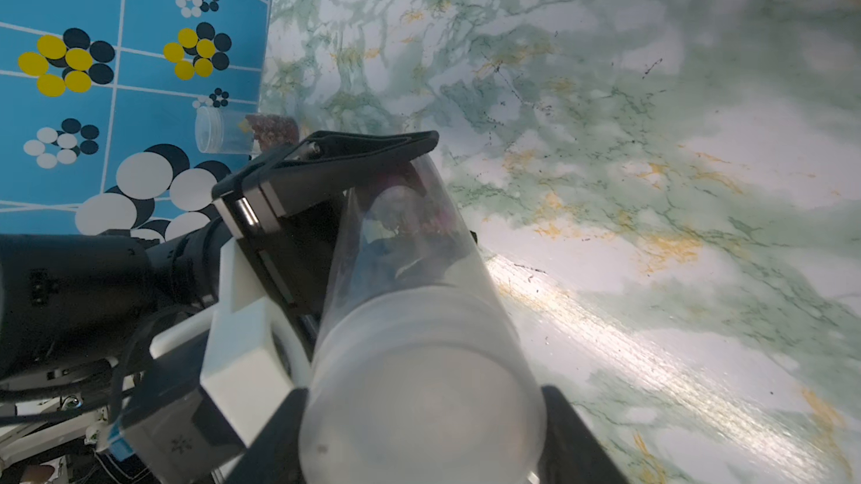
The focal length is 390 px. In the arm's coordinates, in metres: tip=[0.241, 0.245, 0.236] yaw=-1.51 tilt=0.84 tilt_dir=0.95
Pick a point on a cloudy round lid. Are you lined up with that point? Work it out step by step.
Cloudy round lid: at (408, 452)
Going straight down, the gripper lands at: (410, 411)
Gap right in the image ≈ 0.009 m
Gap up in the image ≈ -0.001 m
Image right, in the arm's axes = (cos(yaw), sin(yaw)) = (cos(-1.51), sin(-1.51)) = (0.061, -0.998)
Image up, in the arm's axes = (-sin(yaw), cos(yaw)) = (0.998, 0.061)
Move = gap right * image right + gap up * image up = 0.009 * (0.061, -0.998) + (-0.001) * (0.998, 0.061) = (0.000, -0.009) m
New position = tip + move = (0.241, 0.245) + (0.000, -0.009) = (0.241, 0.236) m
Distance to move = sqrt(0.000^2 + (-0.009)^2) = 0.009 m
Lined up (within 0.02 m)? 0.009 < 0.02, so yes
